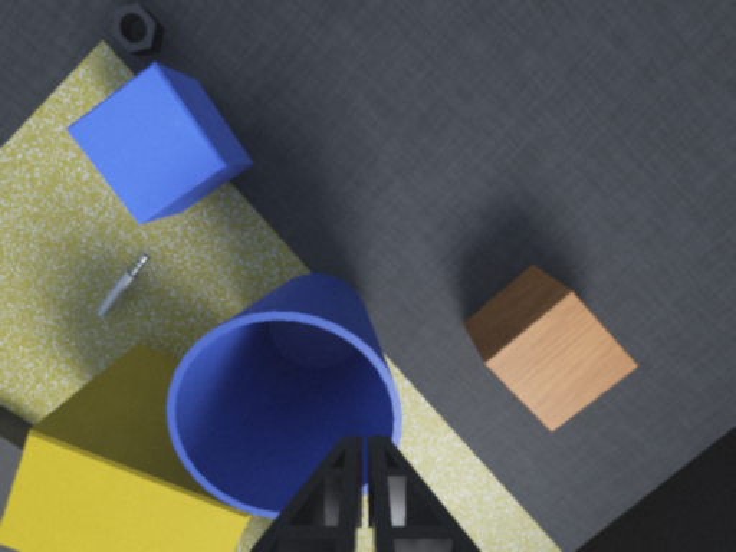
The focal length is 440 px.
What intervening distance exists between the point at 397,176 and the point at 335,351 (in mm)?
106

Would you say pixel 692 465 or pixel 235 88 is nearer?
pixel 235 88

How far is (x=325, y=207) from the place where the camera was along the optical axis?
9.50 inches

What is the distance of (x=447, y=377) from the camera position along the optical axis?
26.7cm

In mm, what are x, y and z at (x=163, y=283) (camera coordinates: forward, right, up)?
(253, -117, -5)

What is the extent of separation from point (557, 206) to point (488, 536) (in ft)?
0.726

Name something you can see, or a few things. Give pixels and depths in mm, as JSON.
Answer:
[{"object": "plug", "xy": [121, 288], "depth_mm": 246}, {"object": "nut", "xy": [125, 25], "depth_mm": 214}, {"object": "cube", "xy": [546, 347], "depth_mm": 206}, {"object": "block", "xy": [114, 473], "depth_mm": 181}, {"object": "cup", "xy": [281, 393], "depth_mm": 233}]

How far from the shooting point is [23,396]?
0.272 m

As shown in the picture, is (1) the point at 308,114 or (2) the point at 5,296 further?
(2) the point at 5,296

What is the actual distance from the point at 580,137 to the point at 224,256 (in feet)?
0.659

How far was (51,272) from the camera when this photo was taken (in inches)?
9.90

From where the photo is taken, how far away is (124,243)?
0.247 metres

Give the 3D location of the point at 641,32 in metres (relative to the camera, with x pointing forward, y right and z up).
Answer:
(0.218, 0.135, 0.120)

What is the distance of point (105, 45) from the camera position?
221 millimetres

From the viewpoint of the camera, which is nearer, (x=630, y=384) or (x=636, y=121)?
(x=636, y=121)

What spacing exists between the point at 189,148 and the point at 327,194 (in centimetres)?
7.5

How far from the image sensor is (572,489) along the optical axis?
11.32 inches

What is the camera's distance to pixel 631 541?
0.534 metres
